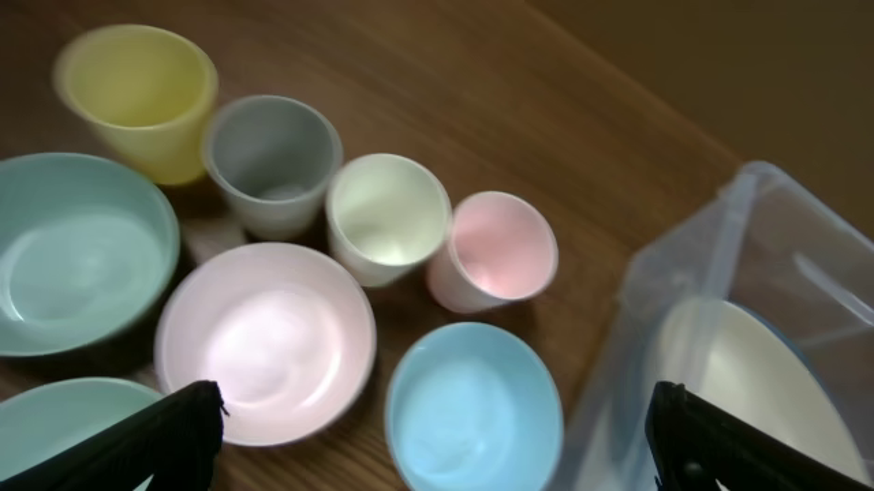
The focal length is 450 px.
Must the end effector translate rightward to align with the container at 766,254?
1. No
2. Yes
2
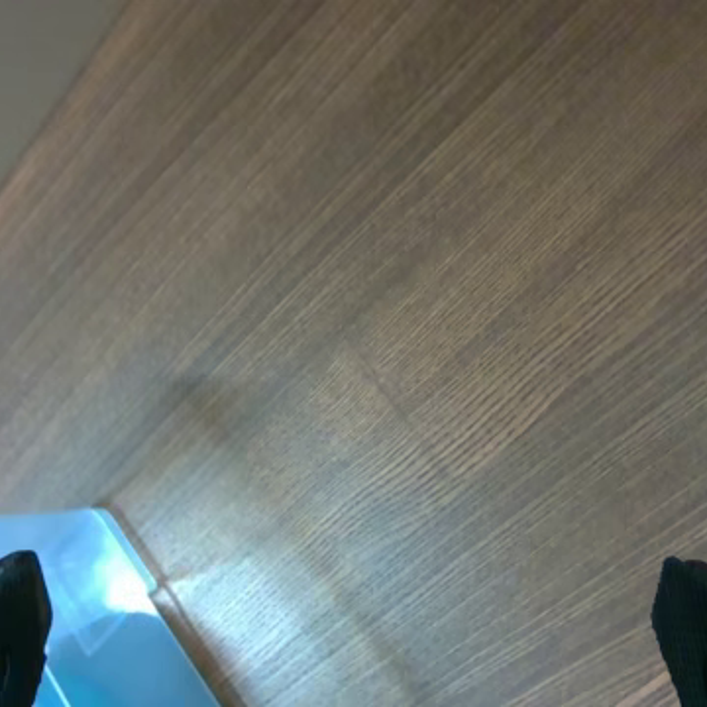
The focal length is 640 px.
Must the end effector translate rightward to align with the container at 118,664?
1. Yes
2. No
2
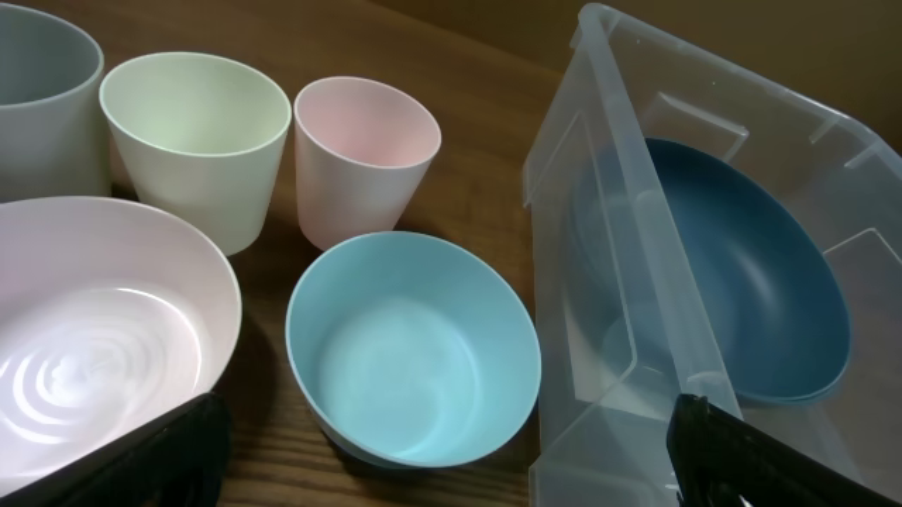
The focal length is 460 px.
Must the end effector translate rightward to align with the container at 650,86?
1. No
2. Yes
2
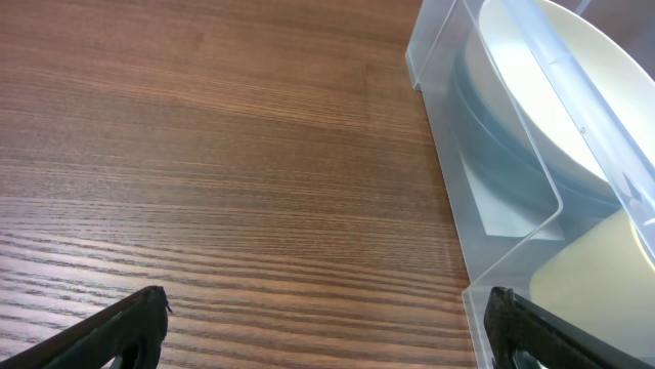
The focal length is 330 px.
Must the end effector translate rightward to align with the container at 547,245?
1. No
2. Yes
2
